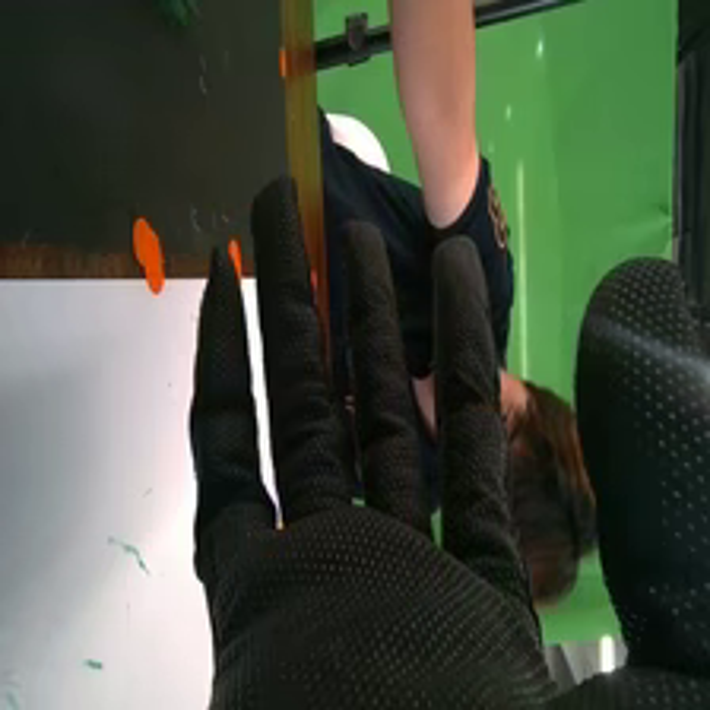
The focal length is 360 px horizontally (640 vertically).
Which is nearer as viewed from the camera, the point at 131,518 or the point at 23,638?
the point at 23,638

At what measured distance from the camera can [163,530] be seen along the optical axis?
176 mm

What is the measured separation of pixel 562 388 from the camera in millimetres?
1290

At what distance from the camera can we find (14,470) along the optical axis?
114 mm

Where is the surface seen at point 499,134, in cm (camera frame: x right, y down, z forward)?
(51.5, -44.9, 130.6)

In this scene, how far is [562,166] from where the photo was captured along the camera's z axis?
1.279 m

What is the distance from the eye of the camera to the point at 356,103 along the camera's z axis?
52.46 inches

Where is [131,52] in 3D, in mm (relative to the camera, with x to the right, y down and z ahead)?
(-106, -79, 166)

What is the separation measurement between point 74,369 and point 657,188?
160.8cm

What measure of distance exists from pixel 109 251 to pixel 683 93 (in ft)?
10.517

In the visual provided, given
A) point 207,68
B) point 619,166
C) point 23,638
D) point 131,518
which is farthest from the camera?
point 619,166

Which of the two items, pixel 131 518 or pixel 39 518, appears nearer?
pixel 39 518

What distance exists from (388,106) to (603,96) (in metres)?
0.763

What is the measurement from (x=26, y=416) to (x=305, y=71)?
383 mm

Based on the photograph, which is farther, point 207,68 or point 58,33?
point 207,68

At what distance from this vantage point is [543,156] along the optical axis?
4.226ft

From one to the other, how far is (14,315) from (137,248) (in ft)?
0.181

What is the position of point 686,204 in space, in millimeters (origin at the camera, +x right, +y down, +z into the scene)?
(2097, -533, 2273)

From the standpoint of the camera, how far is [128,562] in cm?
15.6

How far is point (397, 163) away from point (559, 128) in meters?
0.584

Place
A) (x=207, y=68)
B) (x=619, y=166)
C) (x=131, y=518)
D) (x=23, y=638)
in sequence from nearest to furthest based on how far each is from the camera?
(x=23, y=638) → (x=131, y=518) → (x=207, y=68) → (x=619, y=166)

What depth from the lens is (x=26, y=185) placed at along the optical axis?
120 mm

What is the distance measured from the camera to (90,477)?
140mm
